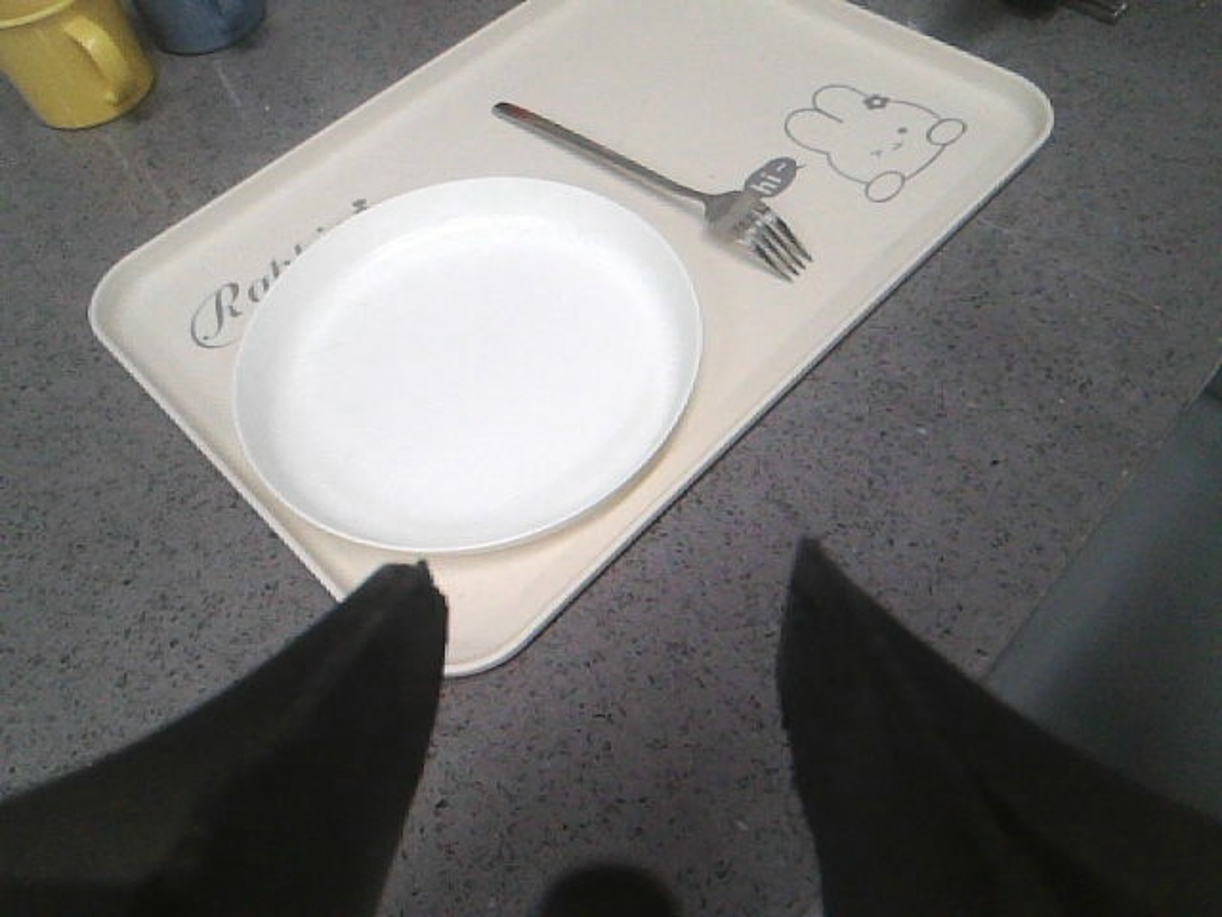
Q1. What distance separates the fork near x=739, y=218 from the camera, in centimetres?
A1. 39.7 cm

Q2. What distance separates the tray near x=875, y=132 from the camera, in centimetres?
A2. 44.1 cm

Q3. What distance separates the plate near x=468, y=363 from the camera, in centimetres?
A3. 38.0 cm

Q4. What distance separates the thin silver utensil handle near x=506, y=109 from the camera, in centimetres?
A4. 47.2 cm

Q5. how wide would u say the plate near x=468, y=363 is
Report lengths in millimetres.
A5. 180 mm

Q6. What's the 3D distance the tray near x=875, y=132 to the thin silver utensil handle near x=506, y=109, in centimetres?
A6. 18.0 cm

